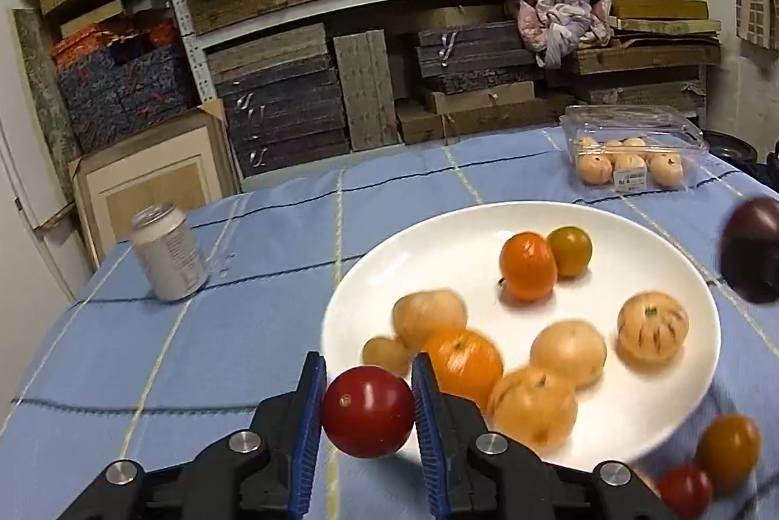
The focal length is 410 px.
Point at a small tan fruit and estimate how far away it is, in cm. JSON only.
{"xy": [421, 313], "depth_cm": 23.3}
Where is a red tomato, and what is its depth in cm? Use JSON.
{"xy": [368, 407], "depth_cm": 10.3}
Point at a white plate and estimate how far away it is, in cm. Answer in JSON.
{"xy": [629, 410], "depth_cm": 18.1}
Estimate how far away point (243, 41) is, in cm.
116.1
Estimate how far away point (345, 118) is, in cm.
130.7
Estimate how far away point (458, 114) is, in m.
1.24
